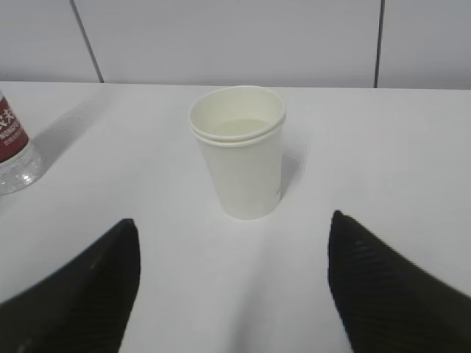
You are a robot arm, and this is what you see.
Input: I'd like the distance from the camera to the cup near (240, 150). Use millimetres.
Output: ~240 mm.
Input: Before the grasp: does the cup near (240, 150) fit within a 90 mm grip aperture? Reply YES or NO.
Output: YES.
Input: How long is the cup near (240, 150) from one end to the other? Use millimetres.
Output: ~105 mm.
